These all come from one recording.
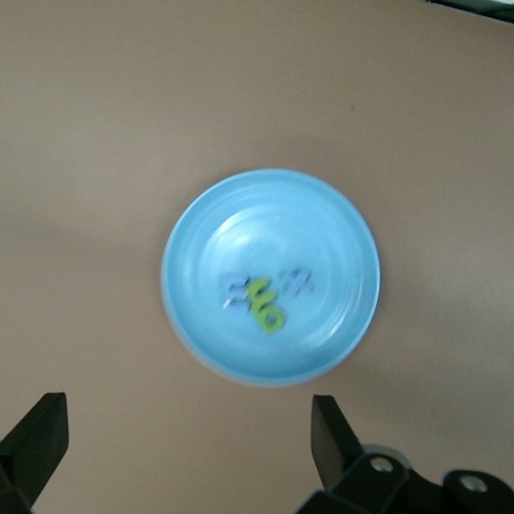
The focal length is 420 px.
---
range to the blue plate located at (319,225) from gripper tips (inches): 11
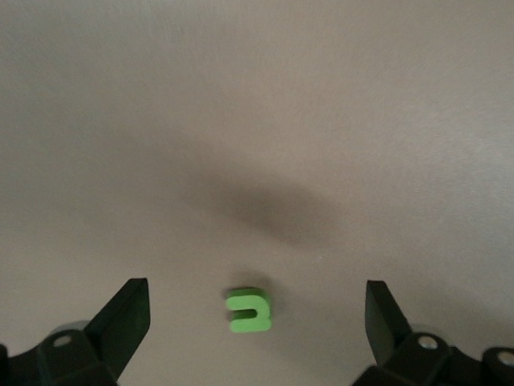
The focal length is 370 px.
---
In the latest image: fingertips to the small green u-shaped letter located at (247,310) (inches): 2
